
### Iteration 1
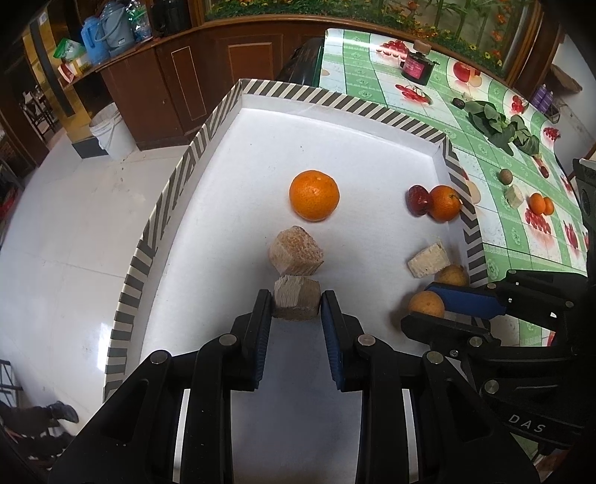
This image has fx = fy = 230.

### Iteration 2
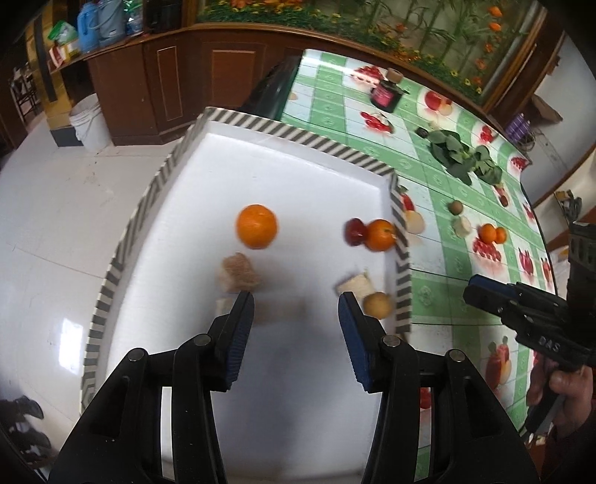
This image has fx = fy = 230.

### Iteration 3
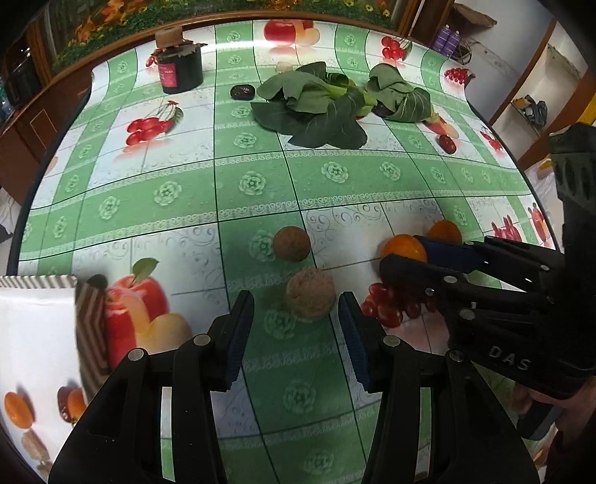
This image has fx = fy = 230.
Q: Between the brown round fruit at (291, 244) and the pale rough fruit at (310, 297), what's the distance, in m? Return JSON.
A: {"result_m": 0.033}
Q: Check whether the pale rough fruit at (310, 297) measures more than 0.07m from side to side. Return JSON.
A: {"result": false}
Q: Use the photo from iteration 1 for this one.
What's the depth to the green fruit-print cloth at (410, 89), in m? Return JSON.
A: {"result_m": 0.302}
